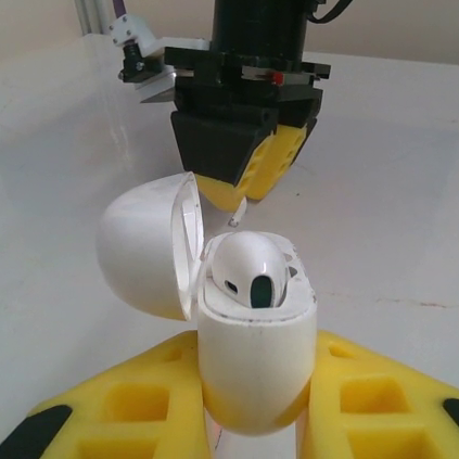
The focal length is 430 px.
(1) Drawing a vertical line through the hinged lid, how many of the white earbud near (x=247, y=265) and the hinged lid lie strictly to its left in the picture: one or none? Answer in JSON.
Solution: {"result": "none"}
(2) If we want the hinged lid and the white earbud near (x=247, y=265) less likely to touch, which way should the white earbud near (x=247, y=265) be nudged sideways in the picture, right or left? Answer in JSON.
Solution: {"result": "right"}
